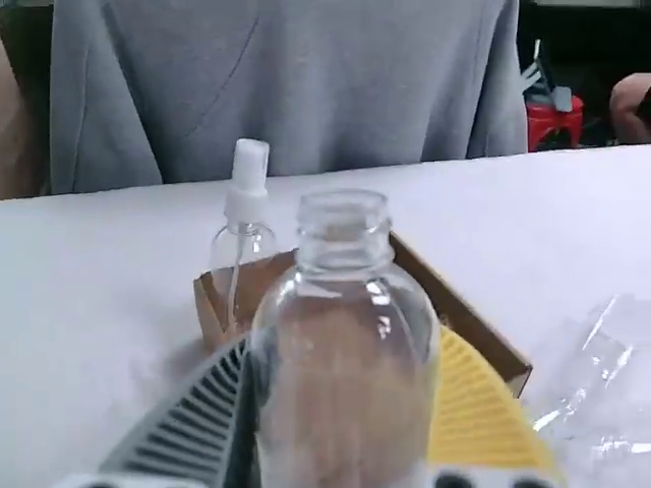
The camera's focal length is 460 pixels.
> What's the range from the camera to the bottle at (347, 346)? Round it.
4 inches
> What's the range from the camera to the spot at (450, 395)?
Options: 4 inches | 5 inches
4 inches
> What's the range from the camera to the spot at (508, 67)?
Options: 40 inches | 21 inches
21 inches
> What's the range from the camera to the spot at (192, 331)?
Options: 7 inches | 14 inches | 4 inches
14 inches
